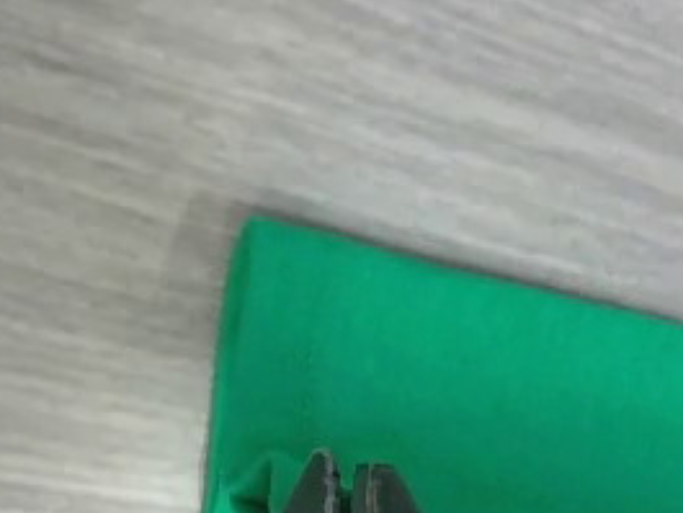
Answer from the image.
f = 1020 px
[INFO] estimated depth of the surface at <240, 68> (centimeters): 20.4
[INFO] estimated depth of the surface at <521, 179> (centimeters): 22.1
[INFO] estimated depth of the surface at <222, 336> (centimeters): 20.9
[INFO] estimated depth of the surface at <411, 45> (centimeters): 21.1
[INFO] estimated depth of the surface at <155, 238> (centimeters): 20.4
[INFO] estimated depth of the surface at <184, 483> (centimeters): 21.1
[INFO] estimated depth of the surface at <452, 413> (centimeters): 22.4
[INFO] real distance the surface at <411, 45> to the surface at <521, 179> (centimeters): 3.7
